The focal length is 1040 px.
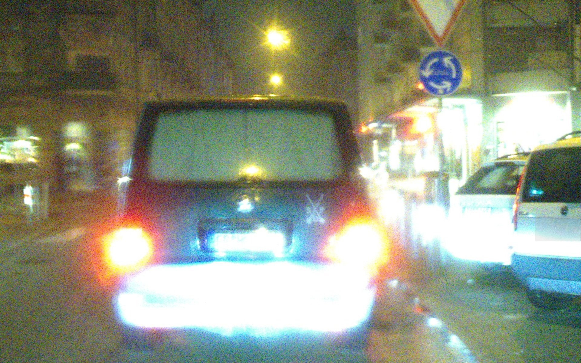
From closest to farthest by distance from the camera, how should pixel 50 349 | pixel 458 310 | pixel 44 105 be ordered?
pixel 50 349
pixel 458 310
pixel 44 105

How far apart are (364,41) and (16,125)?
3607 centimetres

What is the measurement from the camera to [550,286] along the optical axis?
29.4 ft

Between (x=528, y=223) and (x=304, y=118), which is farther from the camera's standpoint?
(x=528, y=223)

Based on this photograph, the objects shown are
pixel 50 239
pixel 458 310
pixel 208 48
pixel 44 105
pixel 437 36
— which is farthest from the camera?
pixel 44 105

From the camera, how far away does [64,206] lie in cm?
2227

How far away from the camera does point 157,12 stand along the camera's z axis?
64967mm

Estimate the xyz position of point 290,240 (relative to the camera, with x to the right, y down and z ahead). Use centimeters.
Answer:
(2, 42, 695)

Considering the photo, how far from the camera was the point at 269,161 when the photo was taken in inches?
279

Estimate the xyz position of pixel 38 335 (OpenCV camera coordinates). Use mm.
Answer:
(-2142, 1343, 8898)

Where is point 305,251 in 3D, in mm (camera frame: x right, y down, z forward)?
(116, 492, 6974)

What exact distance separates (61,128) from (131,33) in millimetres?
9330

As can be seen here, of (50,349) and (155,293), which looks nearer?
(155,293)

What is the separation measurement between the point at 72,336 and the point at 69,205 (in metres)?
13.9

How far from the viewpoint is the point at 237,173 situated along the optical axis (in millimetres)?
6985

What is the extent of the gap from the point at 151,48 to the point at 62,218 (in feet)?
131

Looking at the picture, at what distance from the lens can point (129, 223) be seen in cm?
707

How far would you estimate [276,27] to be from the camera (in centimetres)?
692

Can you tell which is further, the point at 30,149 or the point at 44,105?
the point at 30,149

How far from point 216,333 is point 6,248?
997 centimetres

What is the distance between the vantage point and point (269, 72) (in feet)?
23.0

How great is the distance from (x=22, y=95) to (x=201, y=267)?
137ft

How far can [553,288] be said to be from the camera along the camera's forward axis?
8819 millimetres
